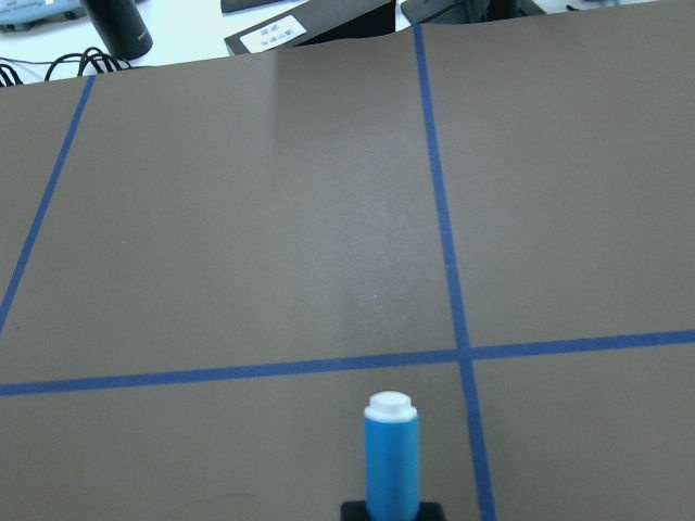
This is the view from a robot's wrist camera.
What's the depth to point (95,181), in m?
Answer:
That's 0.527 meters.
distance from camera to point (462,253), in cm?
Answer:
42.7 centimeters, roughly.
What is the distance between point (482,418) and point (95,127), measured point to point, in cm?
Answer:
Looks like 51.5 centimeters.
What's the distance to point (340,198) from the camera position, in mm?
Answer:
The camera is 475 millimeters from point (340,198).
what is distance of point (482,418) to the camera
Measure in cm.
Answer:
Somewhere near 35.4 centimeters.
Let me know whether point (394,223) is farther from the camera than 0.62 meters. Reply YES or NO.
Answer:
NO
